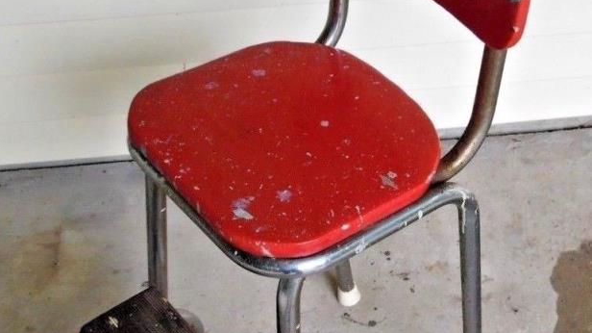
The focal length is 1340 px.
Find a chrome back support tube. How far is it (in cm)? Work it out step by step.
Position in the image: (477, 116)
Opposite edges: (449, 179), (504, 49)
Span in the image = sqrt((504 - 449)**2 + (179 - 49)**2) = 141 px
True span ~ 17.0 cm
Depth = focal length * true span / span in the image = 1340 * 17.0 / 141 = 161.6 cm
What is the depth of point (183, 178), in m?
1.629
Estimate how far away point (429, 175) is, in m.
1.628
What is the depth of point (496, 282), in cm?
225.1
